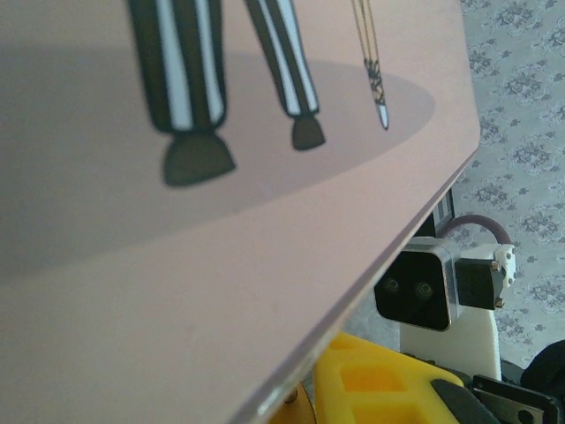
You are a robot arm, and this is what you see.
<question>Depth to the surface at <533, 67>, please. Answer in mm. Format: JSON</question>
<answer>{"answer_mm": 555}</answer>
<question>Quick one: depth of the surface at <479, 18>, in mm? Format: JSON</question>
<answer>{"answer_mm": 589}</answer>
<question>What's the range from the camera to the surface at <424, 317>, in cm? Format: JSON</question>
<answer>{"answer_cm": 17.3}</answer>
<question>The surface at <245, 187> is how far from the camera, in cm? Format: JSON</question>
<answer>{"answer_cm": 5.2}</answer>
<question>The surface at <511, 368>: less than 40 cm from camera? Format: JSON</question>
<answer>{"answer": true}</answer>
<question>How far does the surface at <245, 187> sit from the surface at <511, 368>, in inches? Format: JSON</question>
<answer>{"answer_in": 9.8}</answer>
